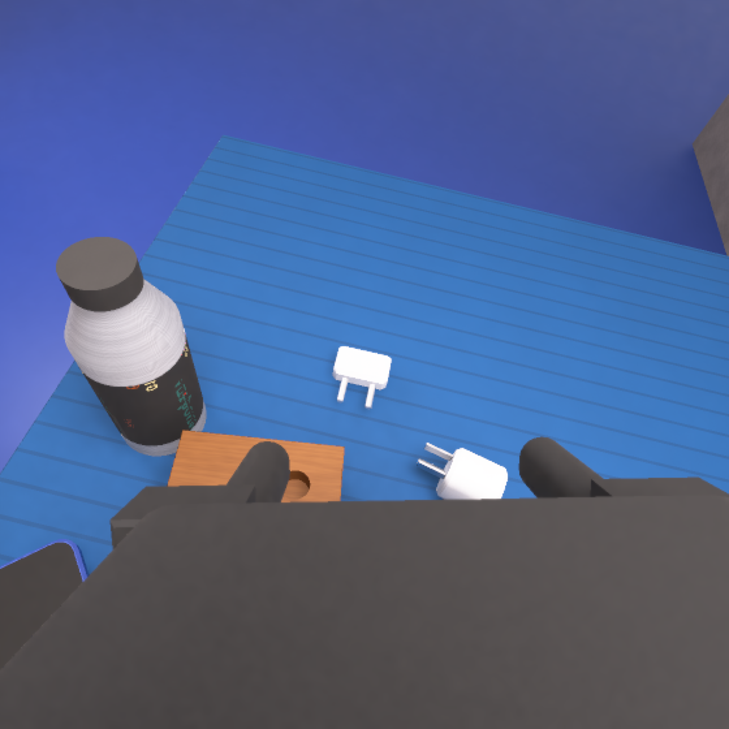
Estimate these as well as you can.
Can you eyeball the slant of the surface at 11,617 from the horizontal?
Approximately 0 degrees
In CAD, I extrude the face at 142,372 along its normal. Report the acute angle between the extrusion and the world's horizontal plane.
Approximately 1 degree
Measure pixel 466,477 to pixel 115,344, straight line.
Approximately 19.1 cm
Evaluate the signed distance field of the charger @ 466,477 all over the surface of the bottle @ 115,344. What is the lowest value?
Approximately 13.3 cm
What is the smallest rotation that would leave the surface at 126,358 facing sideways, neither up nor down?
Approximately 25 degrees
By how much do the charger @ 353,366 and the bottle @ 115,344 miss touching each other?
Approximately 8.3 cm
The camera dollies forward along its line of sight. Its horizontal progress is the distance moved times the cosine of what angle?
Approximately 56 degrees
